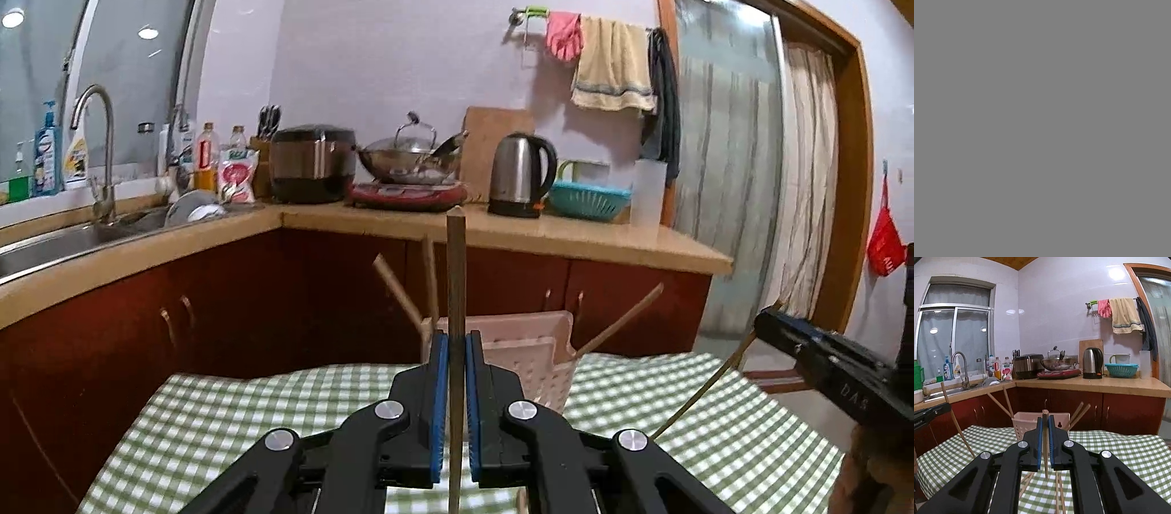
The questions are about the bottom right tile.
Of pixel <1058, 344> and the pink basket @ <1024, 425>, the one farther from the camera is pixel <1058, 344>.
Of pixel <1005, 334> and the green checked cloth @ <1123, 455>, the one farther from the camera is pixel <1005, 334>.
Of pixel <1142, 431> and pixel <1029, 464>, the one farther from the camera is pixel <1142, 431>.
Of pixel <985, 387> and pixel <1054, 473>, the one farther from the camera is pixel <985, 387>.
The depth of pixel <1068, 394> is 727 millimeters.
The estimated distance from the green checked cloth @ <1123, 455> to the pink basket @ <1024, 425> is 357 millimeters.
distance from pixel <1005, 334> to pixel <1142, 431> is roughly 1816 millimeters
